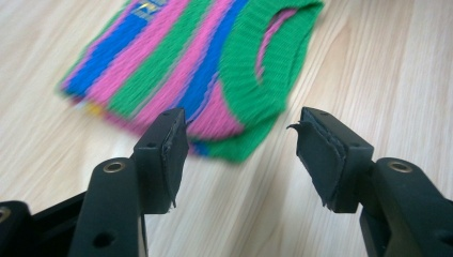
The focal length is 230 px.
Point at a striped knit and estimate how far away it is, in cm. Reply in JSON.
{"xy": [176, 64], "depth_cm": 14.9}
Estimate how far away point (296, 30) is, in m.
0.16
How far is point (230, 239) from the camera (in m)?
0.12
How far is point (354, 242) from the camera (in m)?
0.12
